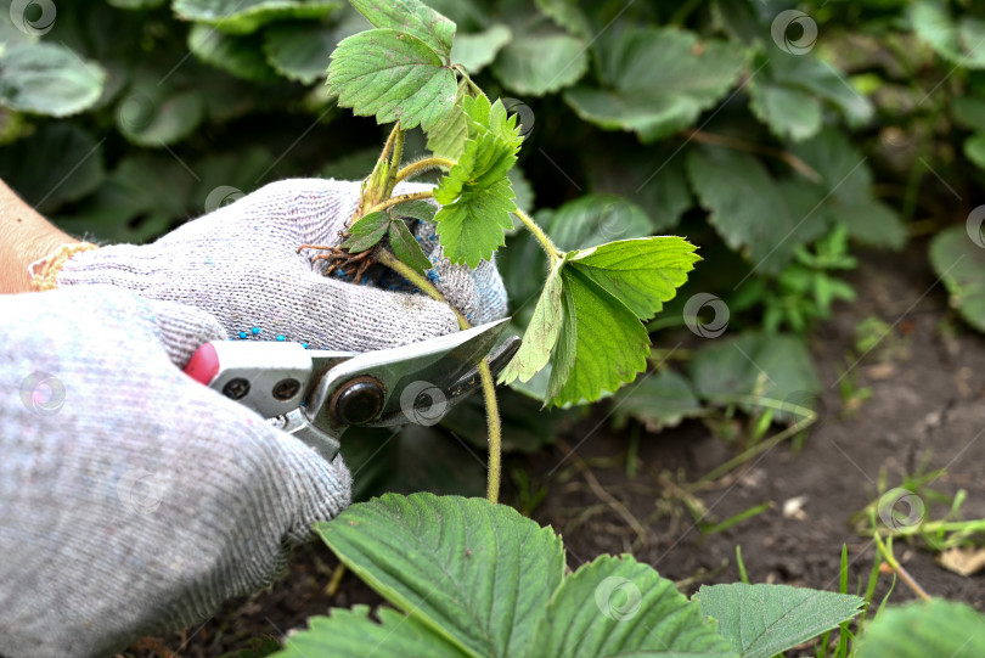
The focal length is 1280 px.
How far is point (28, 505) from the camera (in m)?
0.405
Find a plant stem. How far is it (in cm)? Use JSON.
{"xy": [483, 367], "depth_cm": 48.8}
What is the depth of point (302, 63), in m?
0.715
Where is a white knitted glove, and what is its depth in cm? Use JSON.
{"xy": [283, 281], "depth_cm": 49.1}
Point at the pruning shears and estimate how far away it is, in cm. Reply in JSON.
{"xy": [350, 382], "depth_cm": 45.1}
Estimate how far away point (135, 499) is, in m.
0.408
